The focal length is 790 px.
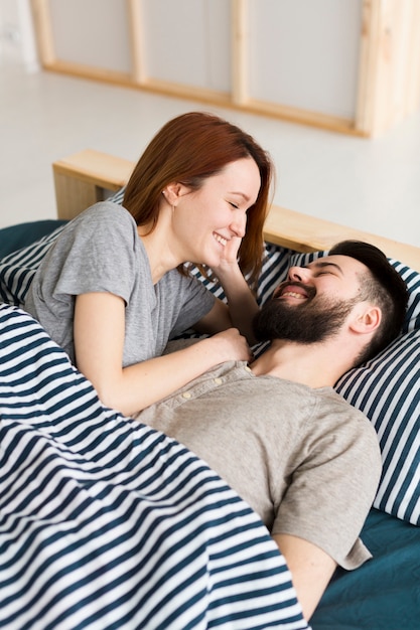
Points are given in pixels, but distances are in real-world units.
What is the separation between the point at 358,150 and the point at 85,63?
2.06 m

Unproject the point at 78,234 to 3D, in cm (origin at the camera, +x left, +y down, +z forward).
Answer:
(25, -15, 151)

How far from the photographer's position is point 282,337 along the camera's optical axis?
5.34 feet

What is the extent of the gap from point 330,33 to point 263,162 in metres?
2.41

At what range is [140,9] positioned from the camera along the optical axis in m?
4.49

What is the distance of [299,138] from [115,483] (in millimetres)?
3027

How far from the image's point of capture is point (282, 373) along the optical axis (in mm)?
1586

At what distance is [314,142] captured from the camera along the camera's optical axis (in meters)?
3.98

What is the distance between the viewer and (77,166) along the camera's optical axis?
94.6 inches

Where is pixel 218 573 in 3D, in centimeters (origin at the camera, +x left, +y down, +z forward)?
(-1, 39, 119)

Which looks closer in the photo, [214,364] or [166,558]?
[166,558]

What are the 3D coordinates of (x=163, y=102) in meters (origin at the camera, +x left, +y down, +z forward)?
(0.27, -1.24, 4.59)

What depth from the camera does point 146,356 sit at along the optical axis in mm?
1623

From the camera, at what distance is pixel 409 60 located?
4016 millimetres

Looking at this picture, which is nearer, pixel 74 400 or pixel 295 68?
pixel 74 400

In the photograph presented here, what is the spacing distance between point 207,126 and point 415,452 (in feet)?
2.56

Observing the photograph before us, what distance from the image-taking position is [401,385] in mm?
1582

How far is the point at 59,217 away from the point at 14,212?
0.99 m

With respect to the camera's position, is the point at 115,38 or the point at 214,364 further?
the point at 115,38

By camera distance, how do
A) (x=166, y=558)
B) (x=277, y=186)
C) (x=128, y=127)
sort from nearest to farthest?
(x=166, y=558) → (x=277, y=186) → (x=128, y=127)

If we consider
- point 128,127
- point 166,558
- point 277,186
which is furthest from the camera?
point 128,127

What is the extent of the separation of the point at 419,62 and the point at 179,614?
362cm

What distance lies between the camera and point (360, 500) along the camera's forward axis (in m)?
1.32
